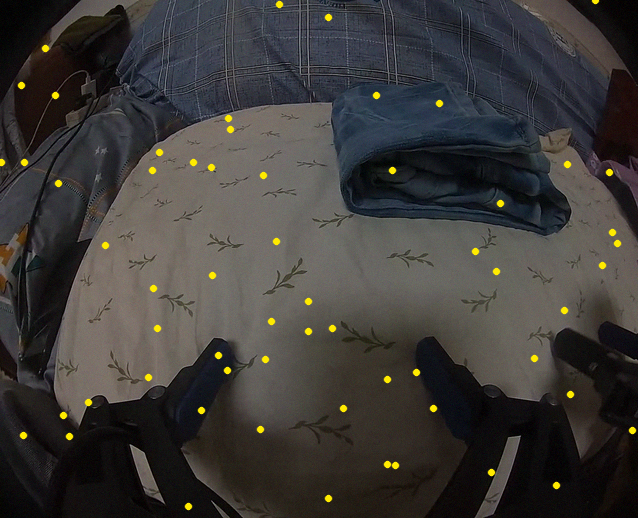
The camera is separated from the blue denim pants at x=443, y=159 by 143 millimeters.
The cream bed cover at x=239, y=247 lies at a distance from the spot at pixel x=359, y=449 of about 130 millimeters.
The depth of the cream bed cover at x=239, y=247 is 148 millimeters.
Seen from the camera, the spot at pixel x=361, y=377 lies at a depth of 104 millimeters.
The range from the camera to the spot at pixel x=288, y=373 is 105 millimeters.
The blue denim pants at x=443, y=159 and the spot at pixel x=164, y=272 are 202 millimeters apart.
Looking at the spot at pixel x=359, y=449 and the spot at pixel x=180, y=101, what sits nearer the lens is the spot at pixel x=359, y=449.
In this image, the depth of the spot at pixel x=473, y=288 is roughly 128 millimeters.
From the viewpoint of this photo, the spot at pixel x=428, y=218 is 162 millimeters away.
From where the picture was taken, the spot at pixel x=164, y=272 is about 138 millimeters away.
